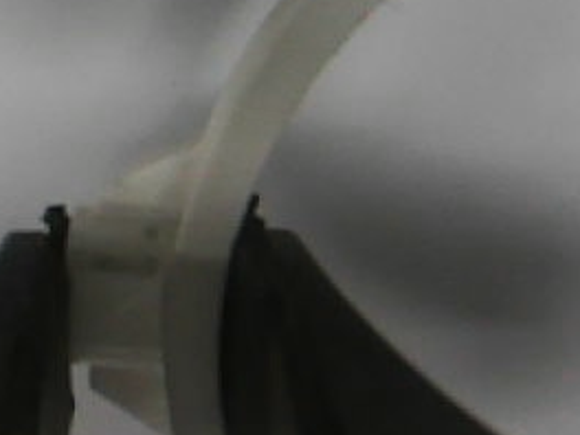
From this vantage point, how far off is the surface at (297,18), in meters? approx. 0.114 m
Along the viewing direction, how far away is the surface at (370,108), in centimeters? approx. 16.9 cm
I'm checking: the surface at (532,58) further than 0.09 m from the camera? yes
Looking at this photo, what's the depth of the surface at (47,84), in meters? approx. 0.156 m
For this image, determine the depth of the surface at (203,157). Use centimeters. approx. 11.9 cm
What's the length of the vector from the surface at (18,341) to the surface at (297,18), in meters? approx. 0.045 m
